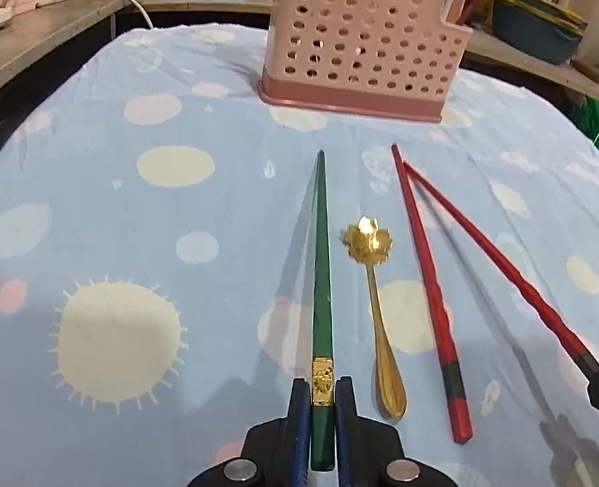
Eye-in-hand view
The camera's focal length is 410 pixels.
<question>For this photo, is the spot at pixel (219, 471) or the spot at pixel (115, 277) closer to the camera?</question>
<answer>The spot at pixel (219, 471).</answer>
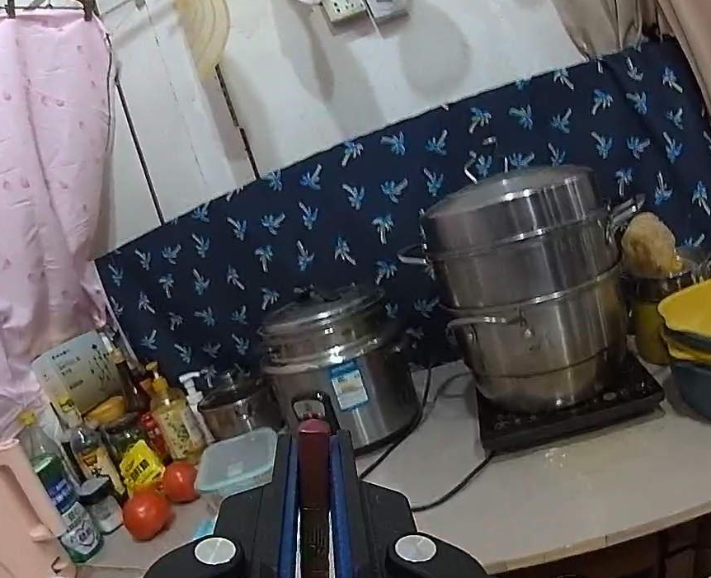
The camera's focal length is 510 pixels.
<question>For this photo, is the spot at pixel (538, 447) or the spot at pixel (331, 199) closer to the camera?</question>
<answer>The spot at pixel (538, 447).</answer>
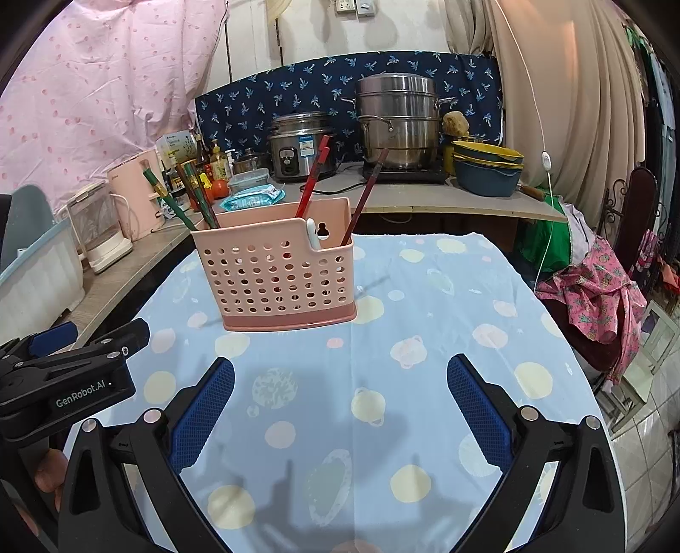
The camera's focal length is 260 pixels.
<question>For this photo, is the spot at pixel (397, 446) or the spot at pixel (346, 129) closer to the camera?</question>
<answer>The spot at pixel (397, 446).</answer>
